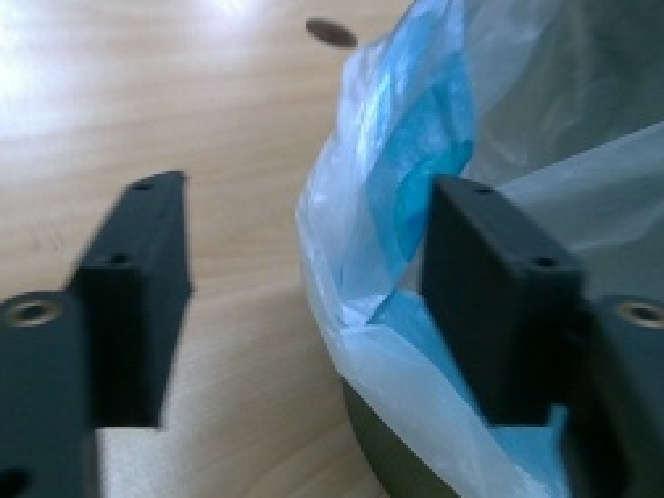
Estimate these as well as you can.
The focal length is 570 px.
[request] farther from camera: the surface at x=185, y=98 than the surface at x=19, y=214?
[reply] yes
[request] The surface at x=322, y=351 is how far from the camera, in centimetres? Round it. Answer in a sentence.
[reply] The surface at x=322, y=351 has a depth from the camera of 26 cm.
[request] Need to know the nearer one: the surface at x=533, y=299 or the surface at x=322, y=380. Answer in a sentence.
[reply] Weighing the surface at x=533, y=299 against the surface at x=322, y=380 for camera distance, the nearer is the surface at x=533, y=299.
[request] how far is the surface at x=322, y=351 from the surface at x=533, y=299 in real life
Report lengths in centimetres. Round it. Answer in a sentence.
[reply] The actual distance between the surface at x=533, y=299 and the surface at x=322, y=351 is close to 19 cm.
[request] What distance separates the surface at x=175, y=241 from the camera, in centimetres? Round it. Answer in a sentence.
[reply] Relative to the camera, the surface at x=175, y=241 sits at a depth of 10 cm.
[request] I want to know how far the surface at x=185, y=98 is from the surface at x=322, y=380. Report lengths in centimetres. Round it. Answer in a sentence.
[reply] A string stretched from the surface at x=185, y=98 to the surface at x=322, y=380 would measure 21 cm.
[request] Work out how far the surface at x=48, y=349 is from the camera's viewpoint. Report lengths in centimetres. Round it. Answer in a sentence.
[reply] The camera sees the surface at x=48, y=349 at a depth of 7 cm.
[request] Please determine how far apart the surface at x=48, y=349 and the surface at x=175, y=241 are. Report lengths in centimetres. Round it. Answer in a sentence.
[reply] The estimated distance from the surface at x=175, y=241 to the surface at x=48, y=349 is 3 cm.
